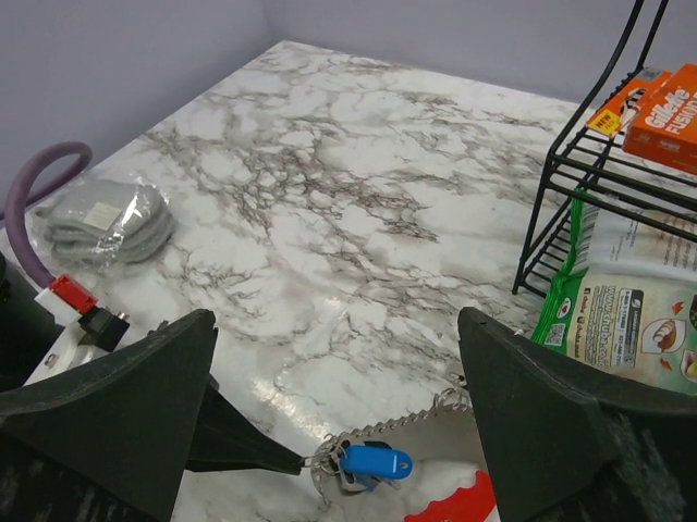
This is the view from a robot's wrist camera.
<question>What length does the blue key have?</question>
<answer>1.8 in</answer>
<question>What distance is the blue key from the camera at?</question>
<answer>10.9 in</answer>
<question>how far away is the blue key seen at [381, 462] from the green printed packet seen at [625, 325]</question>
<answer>8.0 in</answer>
